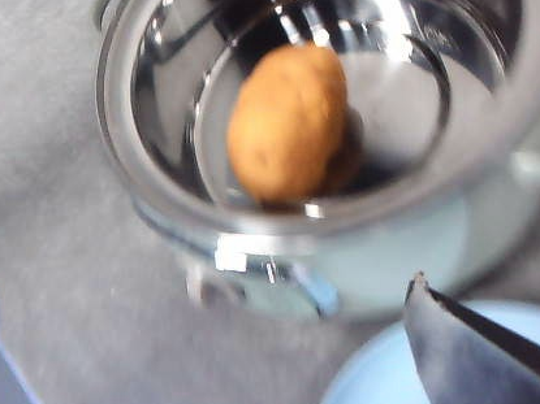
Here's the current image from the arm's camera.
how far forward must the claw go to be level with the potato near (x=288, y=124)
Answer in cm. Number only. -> 19
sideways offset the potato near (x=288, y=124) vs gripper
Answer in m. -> right 0.05
